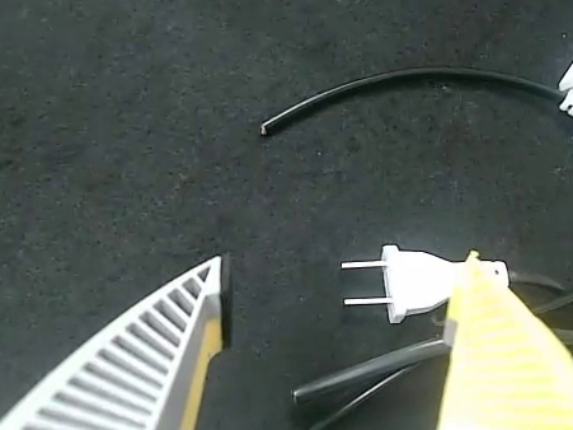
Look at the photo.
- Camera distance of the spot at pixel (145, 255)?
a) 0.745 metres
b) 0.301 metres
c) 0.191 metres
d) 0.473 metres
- c) 0.191 metres
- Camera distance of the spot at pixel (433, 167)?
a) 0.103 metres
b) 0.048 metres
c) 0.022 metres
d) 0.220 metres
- d) 0.220 metres
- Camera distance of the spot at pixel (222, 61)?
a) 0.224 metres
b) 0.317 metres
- a) 0.224 metres
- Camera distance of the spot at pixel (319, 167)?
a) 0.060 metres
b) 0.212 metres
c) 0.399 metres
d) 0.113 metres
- b) 0.212 metres
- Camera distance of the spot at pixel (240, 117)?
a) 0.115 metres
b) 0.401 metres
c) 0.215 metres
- c) 0.215 metres
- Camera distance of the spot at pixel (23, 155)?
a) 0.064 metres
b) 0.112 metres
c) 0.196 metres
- c) 0.196 metres
